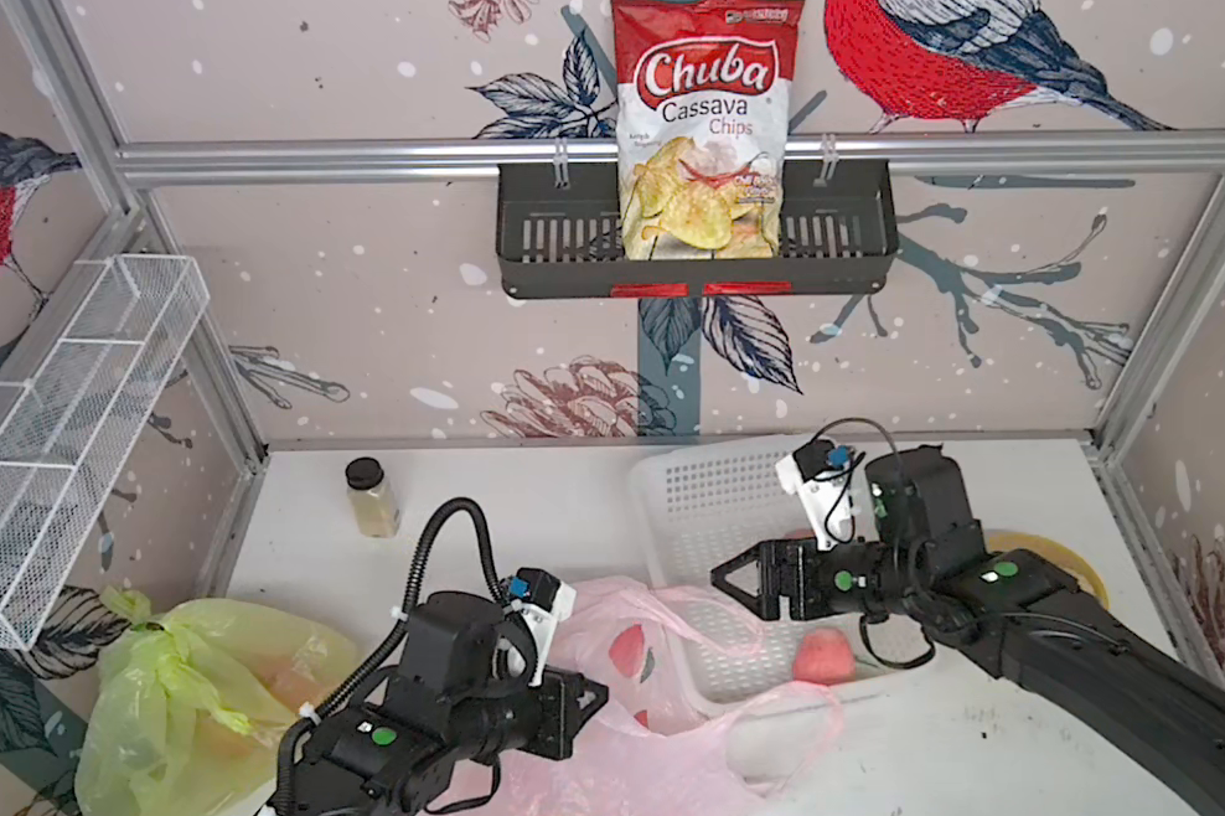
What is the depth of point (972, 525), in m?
0.653
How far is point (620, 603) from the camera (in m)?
0.871
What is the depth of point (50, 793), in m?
0.858
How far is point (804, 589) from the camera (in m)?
0.719
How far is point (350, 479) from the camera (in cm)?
106.8
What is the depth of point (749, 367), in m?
1.212
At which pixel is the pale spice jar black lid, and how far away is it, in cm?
(365, 474), 106.8 cm
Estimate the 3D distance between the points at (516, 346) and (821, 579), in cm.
61.2
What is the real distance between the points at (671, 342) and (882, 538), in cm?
57.7
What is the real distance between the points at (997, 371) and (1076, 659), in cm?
77.0
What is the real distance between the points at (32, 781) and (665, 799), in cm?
58.8
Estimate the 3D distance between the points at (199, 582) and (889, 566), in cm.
88.8
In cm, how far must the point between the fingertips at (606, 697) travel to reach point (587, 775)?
8.1
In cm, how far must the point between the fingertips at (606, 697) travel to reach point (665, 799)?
11.2
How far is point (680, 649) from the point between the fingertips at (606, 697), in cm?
12.4
